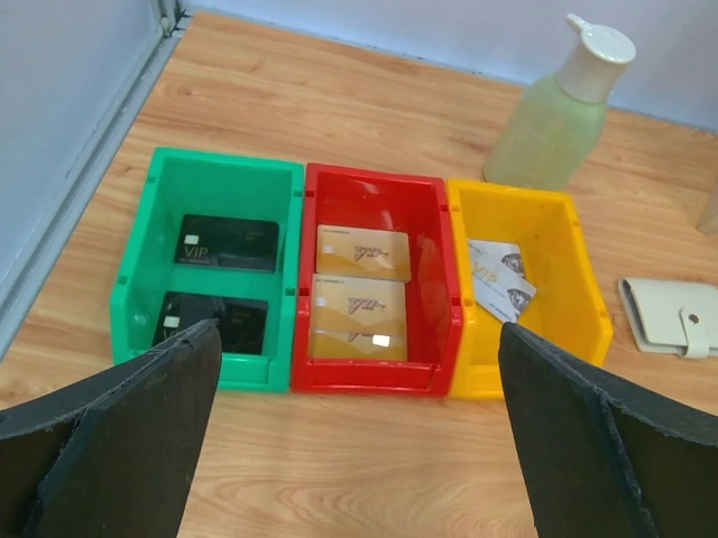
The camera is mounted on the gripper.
The point at (36, 426) appears at a camera distance of 6.7cm.
The closed beige folding card holder seen at (678, 317) lies at roughly 45.9cm from the camera.
For the point at (624, 129) versus the wooden tabletop seen at (361, 460), the deeper object is the point at (624, 129).
From the lens, the point at (173, 22) is about 62.9cm away.
The camera sees the point at (160, 275) at a depth of 39.2cm.
